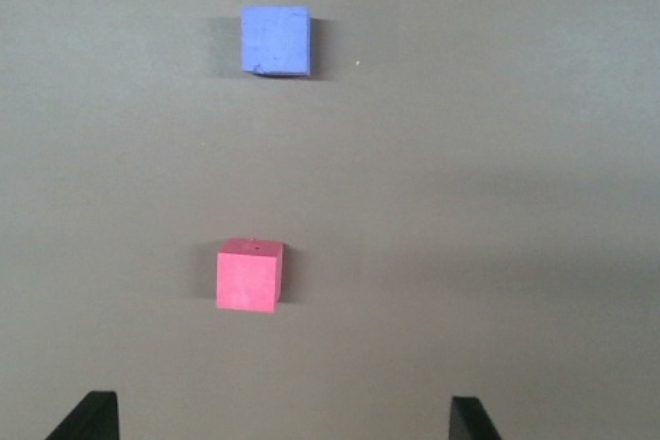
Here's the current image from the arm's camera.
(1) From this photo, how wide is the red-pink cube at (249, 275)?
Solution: 6.7 centimeters.
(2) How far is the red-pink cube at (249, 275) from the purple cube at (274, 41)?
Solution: 22.9 centimeters.
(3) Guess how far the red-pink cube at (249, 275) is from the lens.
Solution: 56.8 centimeters.
